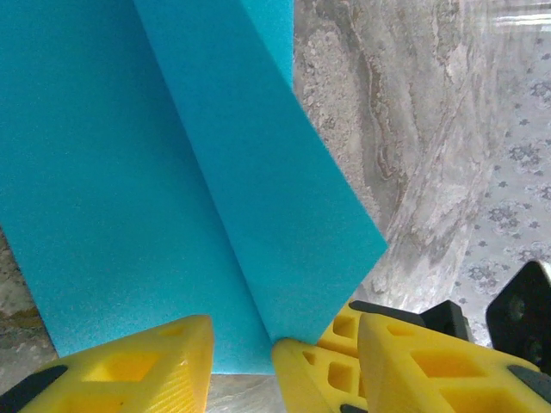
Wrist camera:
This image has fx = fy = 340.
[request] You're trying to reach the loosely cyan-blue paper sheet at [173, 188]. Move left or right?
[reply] Left
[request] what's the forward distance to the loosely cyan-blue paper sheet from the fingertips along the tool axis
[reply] About 0.8 inches
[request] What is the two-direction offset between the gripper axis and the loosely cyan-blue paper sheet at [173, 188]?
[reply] Left by 1.2 inches and up by 1.4 inches
